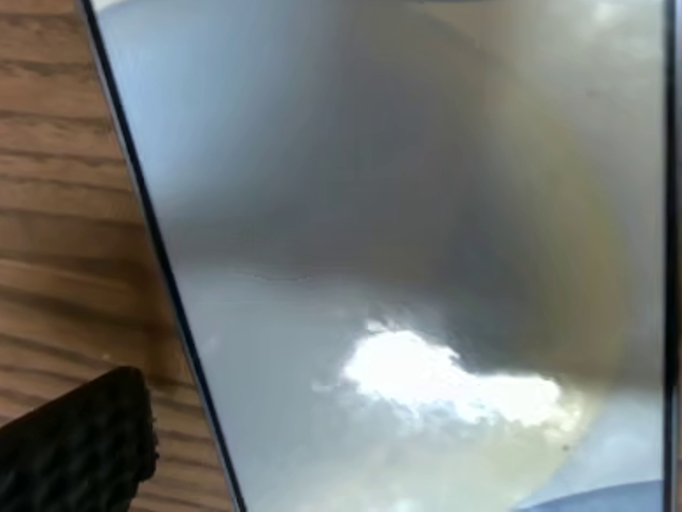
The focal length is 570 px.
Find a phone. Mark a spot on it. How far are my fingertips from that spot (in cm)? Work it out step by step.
Where the fingertips would meet: pixel (420, 399), depth ≈ 9.5 cm
Phone: pixel (386, 46), depth ≈ 7.5 cm
Ahead = object depth - fingertip depth = 7.5 - 9.5 = -2.0 cm
Right of the fingertips ≈ -0.4 cm
Down from the fingertips ≈ -5.4 cm
Total distance = √(ahead² + right² + down²) = √((-2.0)² + (-0.4)² + (-5.4)²) = 5.8 cm
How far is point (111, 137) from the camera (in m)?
0.087
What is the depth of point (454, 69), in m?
0.076
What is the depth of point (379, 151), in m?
0.080
